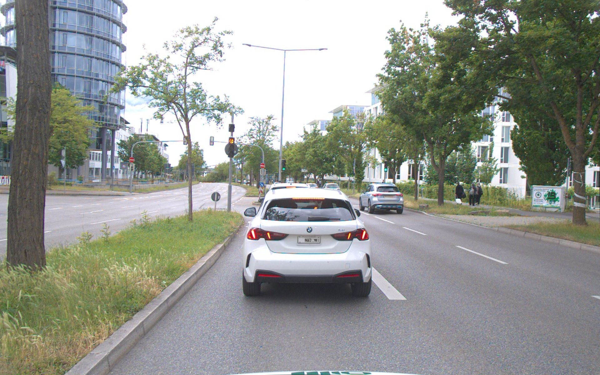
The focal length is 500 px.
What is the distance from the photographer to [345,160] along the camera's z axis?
2702 inches

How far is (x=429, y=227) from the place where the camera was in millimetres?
18952

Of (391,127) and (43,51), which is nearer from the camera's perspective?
(43,51)

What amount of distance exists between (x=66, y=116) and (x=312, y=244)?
161ft

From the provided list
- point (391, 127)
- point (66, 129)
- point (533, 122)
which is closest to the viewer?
point (533, 122)

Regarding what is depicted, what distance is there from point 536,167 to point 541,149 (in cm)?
177

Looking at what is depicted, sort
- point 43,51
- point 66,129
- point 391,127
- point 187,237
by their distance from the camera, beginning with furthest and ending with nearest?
point 66,129
point 391,127
point 187,237
point 43,51

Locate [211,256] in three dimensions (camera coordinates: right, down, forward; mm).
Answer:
(-1843, 1339, 9916)

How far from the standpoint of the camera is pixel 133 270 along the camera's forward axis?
669 centimetres

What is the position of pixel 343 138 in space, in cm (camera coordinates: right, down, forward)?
(500, -555, 6455)

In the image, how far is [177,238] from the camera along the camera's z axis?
39.2 feet

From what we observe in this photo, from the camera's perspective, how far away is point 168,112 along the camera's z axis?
54.0 ft

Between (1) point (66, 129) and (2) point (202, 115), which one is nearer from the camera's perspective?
(2) point (202, 115)

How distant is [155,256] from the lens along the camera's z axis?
353 inches

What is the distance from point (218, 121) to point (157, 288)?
29.7 ft

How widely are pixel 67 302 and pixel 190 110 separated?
9235 mm

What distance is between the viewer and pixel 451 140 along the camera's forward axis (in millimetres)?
32233

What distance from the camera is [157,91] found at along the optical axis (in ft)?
47.9

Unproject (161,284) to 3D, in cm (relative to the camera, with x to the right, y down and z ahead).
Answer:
(-197, 131, 692)

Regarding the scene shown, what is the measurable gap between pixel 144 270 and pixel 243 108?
989 centimetres

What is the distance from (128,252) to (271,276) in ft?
13.0

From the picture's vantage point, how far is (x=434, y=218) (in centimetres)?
2411

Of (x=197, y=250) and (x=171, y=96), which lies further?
(x=171, y=96)
